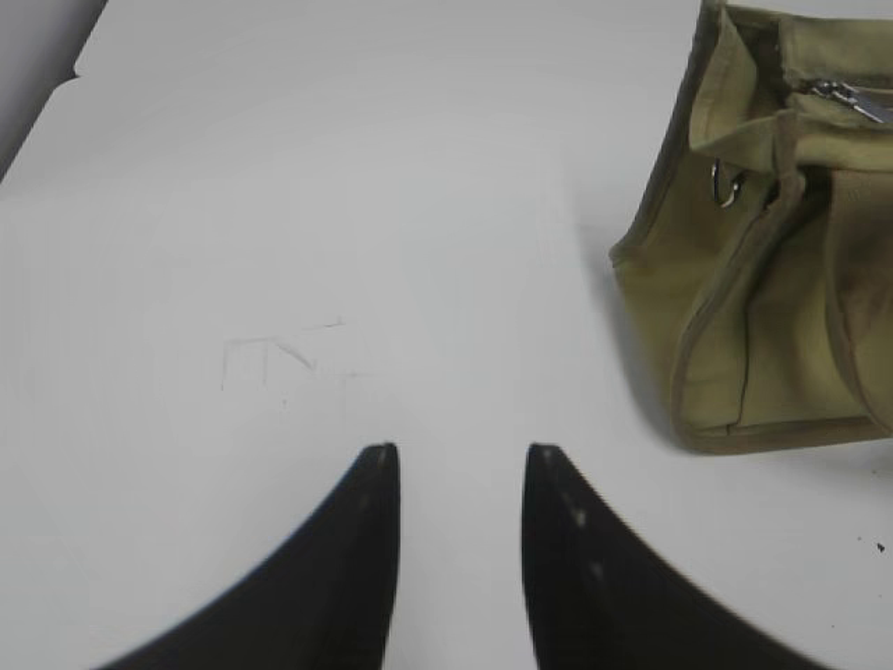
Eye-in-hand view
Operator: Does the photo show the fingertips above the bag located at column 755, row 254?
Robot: No.
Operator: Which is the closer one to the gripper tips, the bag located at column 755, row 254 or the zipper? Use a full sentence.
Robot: The fingertips lie closer to one of the bag located at column 755, row 254 and the zipper: the bag.
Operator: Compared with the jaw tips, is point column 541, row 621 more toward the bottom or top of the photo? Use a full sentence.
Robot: Point column 541, row 621 is closer to the bottom edge than the jaw tips.
